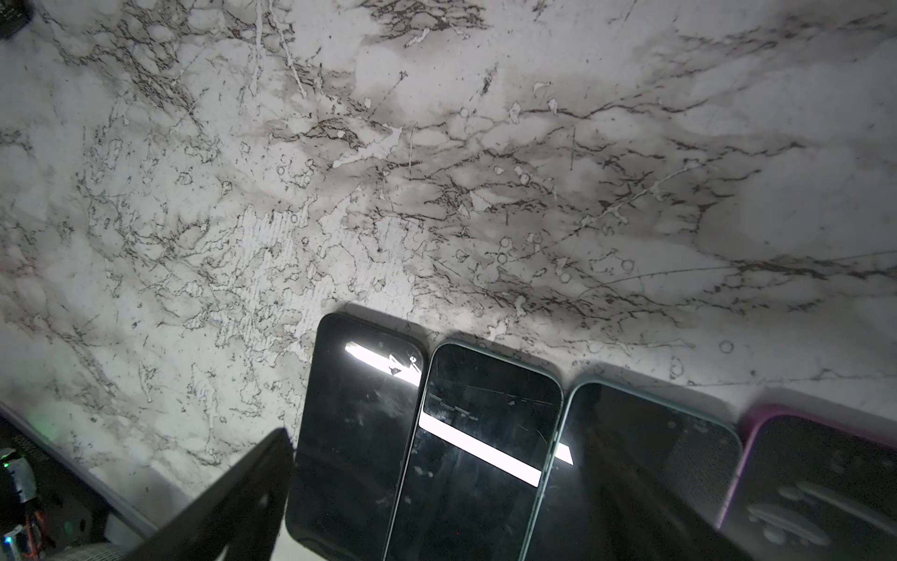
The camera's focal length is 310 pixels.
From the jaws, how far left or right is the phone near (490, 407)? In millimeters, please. Maybe 31 millimeters right.
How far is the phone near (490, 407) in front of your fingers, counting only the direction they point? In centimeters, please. 5.6 centimeters in the pointing direction.
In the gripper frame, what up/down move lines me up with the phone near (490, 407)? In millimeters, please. It's 49 millimeters down in the gripper's frame.
